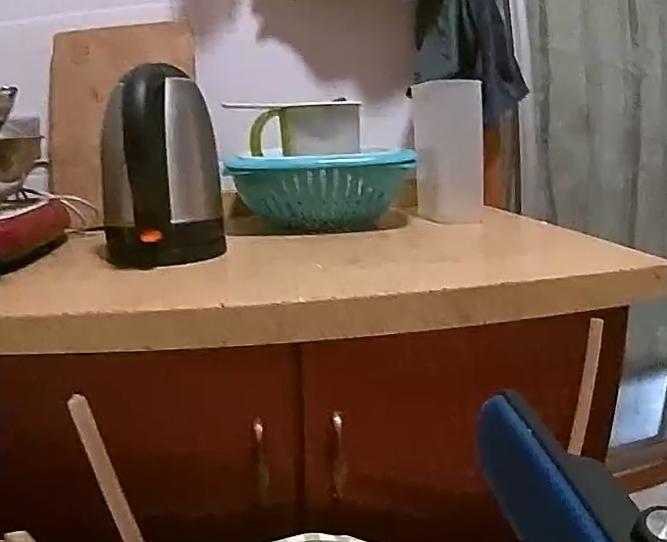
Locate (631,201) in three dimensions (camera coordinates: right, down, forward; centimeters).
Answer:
(81.9, -17.3, 150.2)

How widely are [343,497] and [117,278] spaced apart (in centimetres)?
32.8

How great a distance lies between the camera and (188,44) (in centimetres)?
96.2

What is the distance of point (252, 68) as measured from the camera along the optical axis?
1.016 metres

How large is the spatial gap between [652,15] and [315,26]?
3.430 feet

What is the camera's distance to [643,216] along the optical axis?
4.969 ft

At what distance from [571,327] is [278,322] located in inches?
12.00

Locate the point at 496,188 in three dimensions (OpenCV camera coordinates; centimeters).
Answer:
(31.1, -15.0, 110.8)

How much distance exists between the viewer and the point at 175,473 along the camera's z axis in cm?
54.9

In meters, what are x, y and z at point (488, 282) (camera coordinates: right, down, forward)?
(0.145, 0.012, 0.549)

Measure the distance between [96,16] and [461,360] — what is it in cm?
84.5

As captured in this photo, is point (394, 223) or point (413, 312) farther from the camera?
point (394, 223)

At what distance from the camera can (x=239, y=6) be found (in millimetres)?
990

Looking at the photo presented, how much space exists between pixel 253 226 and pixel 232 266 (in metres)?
0.249

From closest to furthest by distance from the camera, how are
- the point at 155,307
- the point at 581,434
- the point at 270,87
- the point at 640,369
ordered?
1. the point at 581,434
2. the point at 155,307
3. the point at 270,87
4. the point at 640,369

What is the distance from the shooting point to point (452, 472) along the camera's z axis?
1.987 ft

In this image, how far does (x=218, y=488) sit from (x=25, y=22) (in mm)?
873

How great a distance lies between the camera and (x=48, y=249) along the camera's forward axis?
2.521ft

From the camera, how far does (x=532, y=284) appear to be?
55.1 cm

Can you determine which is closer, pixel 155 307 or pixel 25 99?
pixel 155 307

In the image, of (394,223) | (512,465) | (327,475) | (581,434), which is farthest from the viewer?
(394,223)

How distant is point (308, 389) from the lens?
55.2 cm
